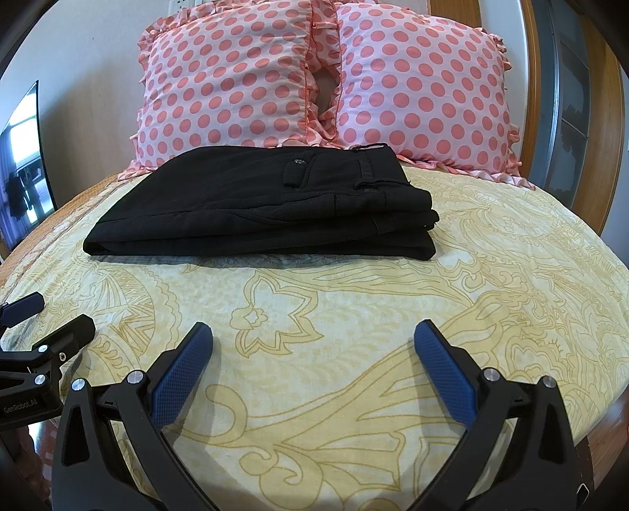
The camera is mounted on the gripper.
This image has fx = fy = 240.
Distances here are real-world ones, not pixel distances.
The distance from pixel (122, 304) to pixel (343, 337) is 148 mm.
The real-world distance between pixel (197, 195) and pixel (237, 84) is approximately 318 mm.
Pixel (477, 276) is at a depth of 145 mm.
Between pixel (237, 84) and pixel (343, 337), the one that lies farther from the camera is pixel (237, 84).
